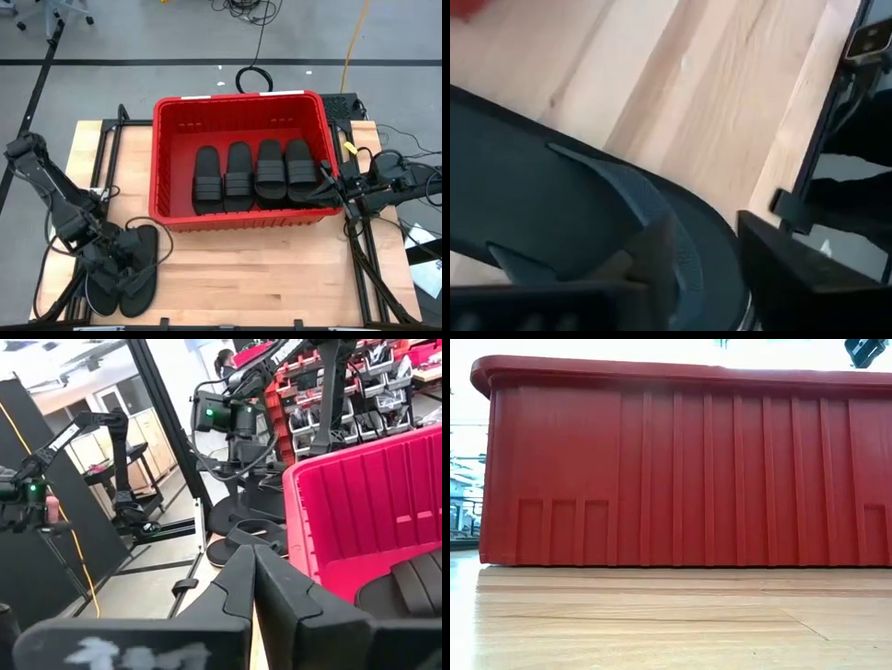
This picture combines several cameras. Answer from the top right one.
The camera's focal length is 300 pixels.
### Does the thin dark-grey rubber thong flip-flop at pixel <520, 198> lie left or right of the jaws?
Left.

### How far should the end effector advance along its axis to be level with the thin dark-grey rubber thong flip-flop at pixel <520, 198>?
Approx. 7.4 cm.

